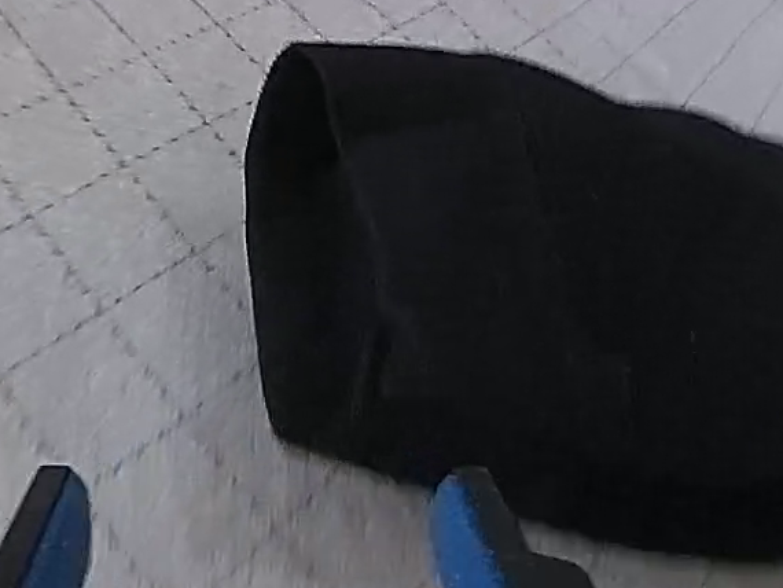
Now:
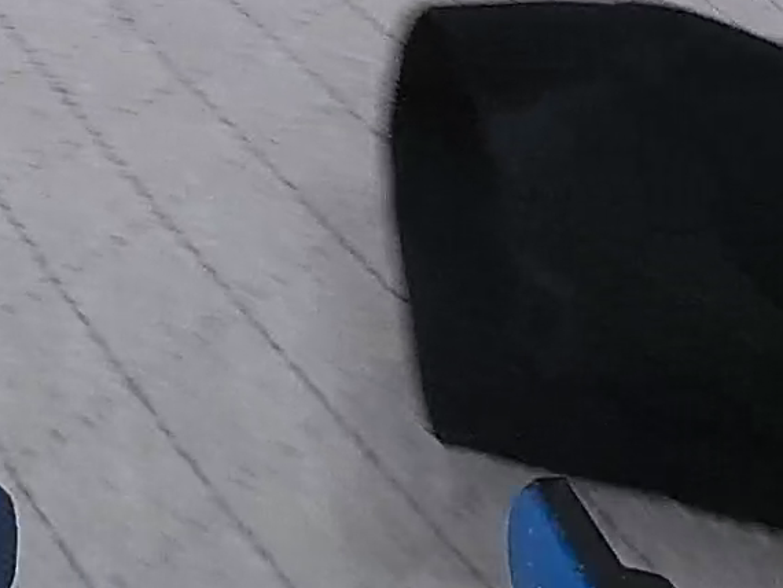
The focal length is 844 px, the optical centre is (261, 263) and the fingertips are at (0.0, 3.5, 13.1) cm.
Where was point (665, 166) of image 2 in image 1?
[508, 209]
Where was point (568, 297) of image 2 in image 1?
[410, 322]
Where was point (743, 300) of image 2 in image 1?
[574, 336]
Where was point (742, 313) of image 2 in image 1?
[572, 348]
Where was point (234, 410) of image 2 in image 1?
[90, 408]
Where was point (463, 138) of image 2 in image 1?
[321, 168]
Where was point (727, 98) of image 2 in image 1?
[573, 149]
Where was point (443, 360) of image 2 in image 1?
[288, 373]
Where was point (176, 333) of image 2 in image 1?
[39, 331]
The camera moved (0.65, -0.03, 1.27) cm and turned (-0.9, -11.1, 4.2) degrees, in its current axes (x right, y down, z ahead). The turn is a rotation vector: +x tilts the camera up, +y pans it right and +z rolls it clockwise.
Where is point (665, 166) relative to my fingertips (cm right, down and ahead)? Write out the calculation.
Match in image 1: (508, 209)
Lens distortion: too large to triangulate
Depth by eye: about 16.5 cm
Right of the camera: about 8.6 cm
Down from the camera: about -2.1 cm
Offset = (right, down, depth) - fingertips = (8.6, -2.1, 16.5) - (0.0, 3.5, 13.1) = (8.6, -5.6, 3.4) cm
Would the fingertips close on that exact spot? no
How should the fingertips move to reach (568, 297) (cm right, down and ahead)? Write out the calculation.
Match in image 1: (410, 322)
Lens distortion: too large to triangulate
Depth by eye: about 14.3 cm
Right of the camera: about 5.4 cm
Down from the camera: about 0.6 cm
Offset = (right, down, depth) - fingertips = (5.4, 0.6, 14.3) - (0.0, 3.5, 13.1) = (5.4, -2.9, 1.2) cm
Would the fingertips close on that exact spot? no
